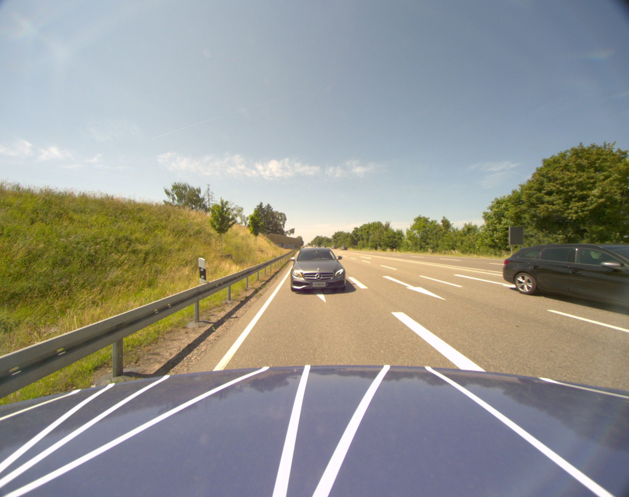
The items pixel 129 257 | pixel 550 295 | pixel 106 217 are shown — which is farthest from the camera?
pixel 106 217

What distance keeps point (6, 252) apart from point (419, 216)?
156ft

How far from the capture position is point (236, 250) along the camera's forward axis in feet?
78.9

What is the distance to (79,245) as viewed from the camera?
1164 cm

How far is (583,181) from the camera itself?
17.6 metres

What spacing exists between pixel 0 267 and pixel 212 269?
965cm

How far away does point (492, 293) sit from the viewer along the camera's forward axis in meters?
7.89

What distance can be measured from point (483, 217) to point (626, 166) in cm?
1319

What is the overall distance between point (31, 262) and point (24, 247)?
0.77 meters

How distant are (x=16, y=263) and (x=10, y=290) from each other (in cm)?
147

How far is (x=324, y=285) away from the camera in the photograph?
769cm

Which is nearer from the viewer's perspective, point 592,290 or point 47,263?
point 592,290

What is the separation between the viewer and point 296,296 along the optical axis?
778cm

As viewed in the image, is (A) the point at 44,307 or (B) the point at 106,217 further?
(B) the point at 106,217

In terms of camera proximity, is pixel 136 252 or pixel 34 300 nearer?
pixel 34 300

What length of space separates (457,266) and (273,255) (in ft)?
67.5

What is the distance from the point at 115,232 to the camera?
1418 cm

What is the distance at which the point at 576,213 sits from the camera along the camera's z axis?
19.3m

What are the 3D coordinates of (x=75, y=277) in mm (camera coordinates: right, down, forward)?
(-10955, 1327, 10390)

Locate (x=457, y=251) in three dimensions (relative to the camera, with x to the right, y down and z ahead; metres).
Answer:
(20.60, 0.43, 34.64)

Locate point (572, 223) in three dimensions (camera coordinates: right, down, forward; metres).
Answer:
(20.83, -2.02, 19.61)

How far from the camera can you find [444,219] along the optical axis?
4141cm

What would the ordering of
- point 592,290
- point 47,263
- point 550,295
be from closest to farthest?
1. point 592,290
2. point 550,295
3. point 47,263
